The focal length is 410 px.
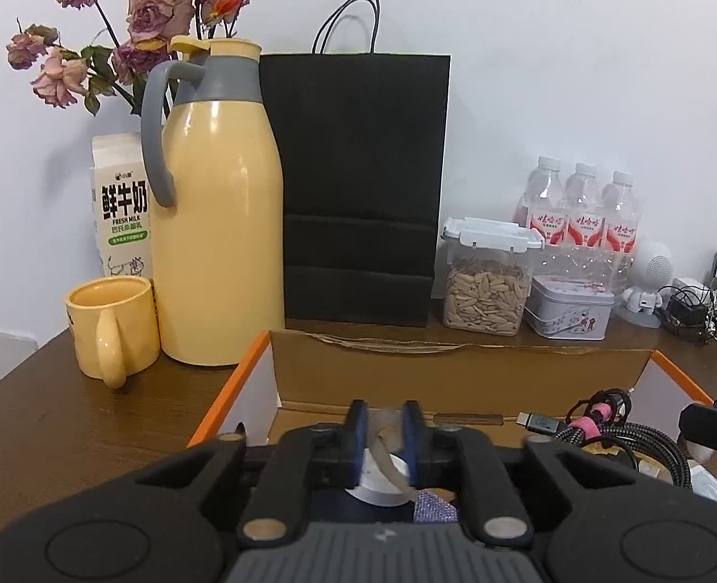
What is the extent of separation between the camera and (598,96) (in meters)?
0.496

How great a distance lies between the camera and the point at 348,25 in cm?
49.5

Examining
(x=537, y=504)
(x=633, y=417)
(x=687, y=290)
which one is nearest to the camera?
(x=537, y=504)

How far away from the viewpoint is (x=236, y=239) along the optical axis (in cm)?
36.1

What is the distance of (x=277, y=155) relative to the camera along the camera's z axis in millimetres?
387

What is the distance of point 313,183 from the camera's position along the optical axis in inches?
18.68

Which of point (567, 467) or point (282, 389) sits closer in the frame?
point (567, 467)

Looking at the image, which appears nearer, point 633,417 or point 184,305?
point 633,417

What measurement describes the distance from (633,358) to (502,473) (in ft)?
0.969

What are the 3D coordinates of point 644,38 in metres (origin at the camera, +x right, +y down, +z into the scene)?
(0.449, -0.420, 0.450)

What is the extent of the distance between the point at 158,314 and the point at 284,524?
1.229 feet

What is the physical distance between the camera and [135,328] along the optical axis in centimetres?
34.9

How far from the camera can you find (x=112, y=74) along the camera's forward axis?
41.5 cm

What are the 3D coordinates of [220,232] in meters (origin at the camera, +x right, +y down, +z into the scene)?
(-0.123, -0.053, 0.352)

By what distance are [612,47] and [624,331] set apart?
1.463ft

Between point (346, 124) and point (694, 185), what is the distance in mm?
595

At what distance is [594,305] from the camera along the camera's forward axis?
468 millimetres

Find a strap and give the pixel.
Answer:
[383,449]
